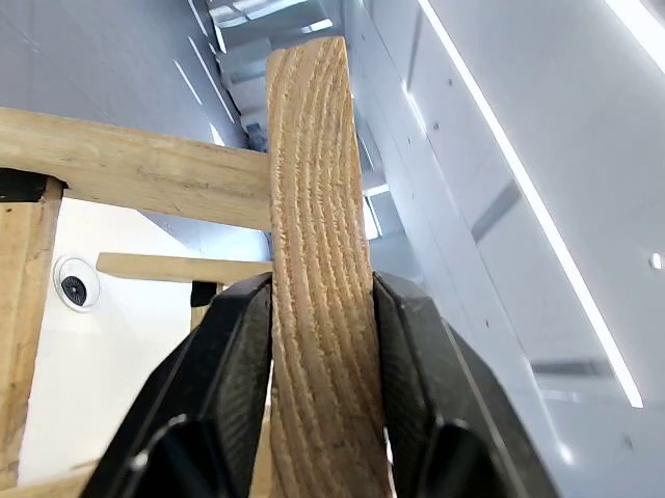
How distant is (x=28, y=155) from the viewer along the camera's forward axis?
10.5cm

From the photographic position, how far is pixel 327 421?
73 mm

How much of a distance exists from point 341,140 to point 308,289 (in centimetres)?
5.1

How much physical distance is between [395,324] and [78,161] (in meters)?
0.117

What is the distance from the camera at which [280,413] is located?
2.93 inches

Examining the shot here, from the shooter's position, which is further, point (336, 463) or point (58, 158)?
point (58, 158)

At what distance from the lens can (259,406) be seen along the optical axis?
2.87 inches

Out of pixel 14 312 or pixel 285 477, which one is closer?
pixel 285 477

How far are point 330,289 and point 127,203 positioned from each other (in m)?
0.102

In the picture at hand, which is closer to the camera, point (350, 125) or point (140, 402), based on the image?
point (140, 402)

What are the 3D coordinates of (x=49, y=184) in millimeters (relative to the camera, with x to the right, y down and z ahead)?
(-102, -29, 113)

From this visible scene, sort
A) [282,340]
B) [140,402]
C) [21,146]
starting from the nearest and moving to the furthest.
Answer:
[140,402]
[282,340]
[21,146]

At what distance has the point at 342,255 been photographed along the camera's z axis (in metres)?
0.088

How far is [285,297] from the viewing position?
3.27 inches

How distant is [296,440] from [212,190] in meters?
0.086

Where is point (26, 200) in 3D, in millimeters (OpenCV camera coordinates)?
(-108, -23, 110)

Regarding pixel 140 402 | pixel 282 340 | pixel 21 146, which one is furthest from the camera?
pixel 21 146

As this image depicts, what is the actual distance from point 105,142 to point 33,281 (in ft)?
0.180

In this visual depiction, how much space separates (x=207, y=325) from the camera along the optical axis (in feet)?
0.215

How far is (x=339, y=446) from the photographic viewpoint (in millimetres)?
72

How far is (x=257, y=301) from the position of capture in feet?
0.249

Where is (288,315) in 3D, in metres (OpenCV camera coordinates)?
(-0.011, 0.013, 0.081)

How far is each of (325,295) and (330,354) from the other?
0.050 ft
